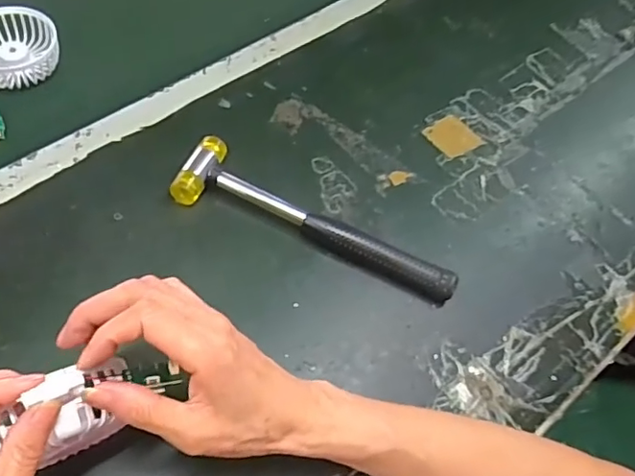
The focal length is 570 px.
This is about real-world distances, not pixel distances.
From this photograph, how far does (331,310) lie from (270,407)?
0.150m

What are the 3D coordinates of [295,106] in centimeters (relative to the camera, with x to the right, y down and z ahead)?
(-2.4, -12.5, 55.1)

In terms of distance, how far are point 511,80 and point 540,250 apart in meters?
0.208

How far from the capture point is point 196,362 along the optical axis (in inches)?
10.86

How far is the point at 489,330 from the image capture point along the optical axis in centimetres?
46.9

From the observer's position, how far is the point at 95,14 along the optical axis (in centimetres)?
81.9

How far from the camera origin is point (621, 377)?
123.2 centimetres

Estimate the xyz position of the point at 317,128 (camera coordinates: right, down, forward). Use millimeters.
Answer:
(-3, -101, 541)

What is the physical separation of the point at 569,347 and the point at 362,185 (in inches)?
8.40

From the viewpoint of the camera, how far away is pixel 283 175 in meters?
0.506

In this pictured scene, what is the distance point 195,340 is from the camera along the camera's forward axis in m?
0.277

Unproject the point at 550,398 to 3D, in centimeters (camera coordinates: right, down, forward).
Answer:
(17.3, 12.3, 44.7)

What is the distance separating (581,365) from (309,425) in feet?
0.849

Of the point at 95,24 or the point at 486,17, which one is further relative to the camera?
the point at 95,24

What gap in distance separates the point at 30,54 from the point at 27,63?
17mm

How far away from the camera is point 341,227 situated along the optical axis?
46.9 centimetres

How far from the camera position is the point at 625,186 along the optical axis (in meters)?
0.602

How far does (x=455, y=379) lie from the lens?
43.6 centimetres

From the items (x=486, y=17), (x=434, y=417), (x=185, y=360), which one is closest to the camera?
(x=185, y=360)

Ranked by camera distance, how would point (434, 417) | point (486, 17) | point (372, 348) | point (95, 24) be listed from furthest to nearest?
point (95, 24) > point (486, 17) > point (372, 348) > point (434, 417)

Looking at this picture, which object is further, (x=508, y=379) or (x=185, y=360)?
(x=508, y=379)

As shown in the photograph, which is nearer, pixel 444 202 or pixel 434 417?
pixel 434 417

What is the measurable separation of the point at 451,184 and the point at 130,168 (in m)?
0.287
